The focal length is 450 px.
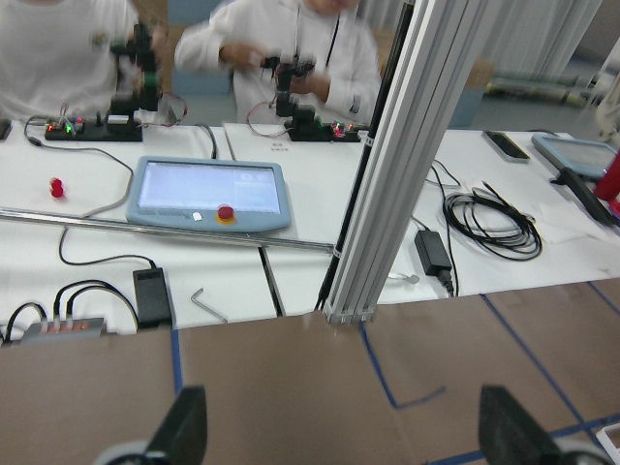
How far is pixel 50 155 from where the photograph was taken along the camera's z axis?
0.929 m

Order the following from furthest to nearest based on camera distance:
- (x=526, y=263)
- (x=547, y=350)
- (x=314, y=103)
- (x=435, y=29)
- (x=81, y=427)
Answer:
(x=314, y=103), (x=526, y=263), (x=547, y=350), (x=81, y=427), (x=435, y=29)

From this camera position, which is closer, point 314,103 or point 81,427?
point 81,427

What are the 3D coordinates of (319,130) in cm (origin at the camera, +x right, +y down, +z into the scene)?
(1.8, -27.6, 119.0)

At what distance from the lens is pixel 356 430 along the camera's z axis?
51.8 cm

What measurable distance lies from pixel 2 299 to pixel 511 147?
1.331 metres

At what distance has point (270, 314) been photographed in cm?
71.8

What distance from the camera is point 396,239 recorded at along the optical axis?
21.33 inches

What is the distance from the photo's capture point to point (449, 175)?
1186mm

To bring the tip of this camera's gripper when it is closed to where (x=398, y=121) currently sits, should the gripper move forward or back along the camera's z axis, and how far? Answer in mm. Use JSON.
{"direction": "forward", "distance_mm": 269}

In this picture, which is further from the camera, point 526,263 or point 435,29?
point 526,263

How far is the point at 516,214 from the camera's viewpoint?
3.485ft

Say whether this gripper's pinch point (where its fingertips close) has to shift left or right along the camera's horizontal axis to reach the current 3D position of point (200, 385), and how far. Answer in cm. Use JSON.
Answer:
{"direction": "left", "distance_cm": 14.4}

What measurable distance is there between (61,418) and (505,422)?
48.6cm

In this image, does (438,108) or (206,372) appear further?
(206,372)

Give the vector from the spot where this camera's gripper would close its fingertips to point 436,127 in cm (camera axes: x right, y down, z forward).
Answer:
(11.1, -16.4, 28.8)

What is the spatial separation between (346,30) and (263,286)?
104.5 centimetres

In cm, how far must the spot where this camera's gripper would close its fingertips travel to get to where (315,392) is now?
40.7

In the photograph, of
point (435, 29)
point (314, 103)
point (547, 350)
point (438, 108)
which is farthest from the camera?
point (314, 103)

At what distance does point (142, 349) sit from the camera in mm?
545

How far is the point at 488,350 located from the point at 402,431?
0.201 metres

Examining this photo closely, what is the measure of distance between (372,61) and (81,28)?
88.9cm

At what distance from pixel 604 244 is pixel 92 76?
1.378 metres

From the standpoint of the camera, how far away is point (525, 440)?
0.374ft

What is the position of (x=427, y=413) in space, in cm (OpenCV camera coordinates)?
(14.2, 22.0, 55.3)

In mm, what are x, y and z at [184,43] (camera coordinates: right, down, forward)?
(-404, -605, 1420)

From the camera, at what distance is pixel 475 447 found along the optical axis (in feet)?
1.739
